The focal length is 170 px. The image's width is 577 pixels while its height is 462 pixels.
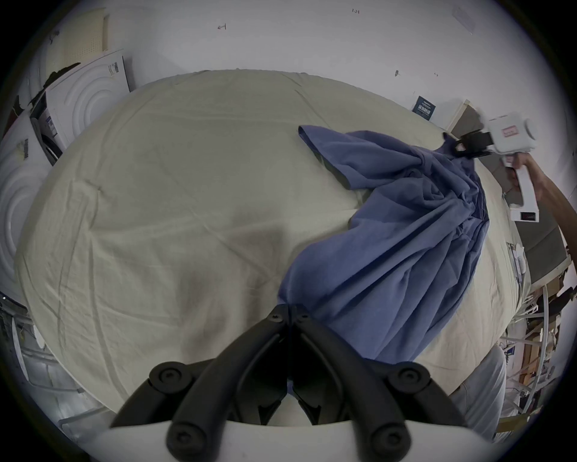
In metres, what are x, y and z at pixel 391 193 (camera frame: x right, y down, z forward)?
(0.130, -0.048, 0.189)

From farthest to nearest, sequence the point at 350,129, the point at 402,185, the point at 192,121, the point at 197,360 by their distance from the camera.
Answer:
the point at 350,129 > the point at 192,121 > the point at 402,185 > the point at 197,360

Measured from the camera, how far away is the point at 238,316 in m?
0.112

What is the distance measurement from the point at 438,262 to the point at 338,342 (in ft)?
0.569

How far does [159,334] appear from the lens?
92 mm

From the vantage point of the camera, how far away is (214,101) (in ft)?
0.889

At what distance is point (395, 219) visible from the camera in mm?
178

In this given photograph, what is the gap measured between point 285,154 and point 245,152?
0.048 metres

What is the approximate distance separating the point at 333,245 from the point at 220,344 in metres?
0.121

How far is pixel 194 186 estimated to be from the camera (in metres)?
0.158

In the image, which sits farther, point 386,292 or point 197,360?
point 386,292

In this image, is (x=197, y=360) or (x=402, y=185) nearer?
(x=197, y=360)

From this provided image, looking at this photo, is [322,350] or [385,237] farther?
[385,237]

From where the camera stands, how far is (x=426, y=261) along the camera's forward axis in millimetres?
153

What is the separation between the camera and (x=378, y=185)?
0.201 metres

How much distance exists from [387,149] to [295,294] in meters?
0.223

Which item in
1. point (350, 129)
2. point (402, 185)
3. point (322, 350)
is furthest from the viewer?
point (350, 129)

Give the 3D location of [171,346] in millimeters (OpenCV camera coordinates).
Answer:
(-90, 88, 90)

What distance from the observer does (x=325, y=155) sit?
20.3 centimetres

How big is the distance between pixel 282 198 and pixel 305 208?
0.080 ft

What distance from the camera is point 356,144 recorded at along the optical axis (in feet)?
0.659

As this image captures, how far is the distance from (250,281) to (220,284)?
2.4 centimetres

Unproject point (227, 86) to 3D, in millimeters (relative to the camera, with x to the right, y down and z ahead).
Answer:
(-166, -392, 337)
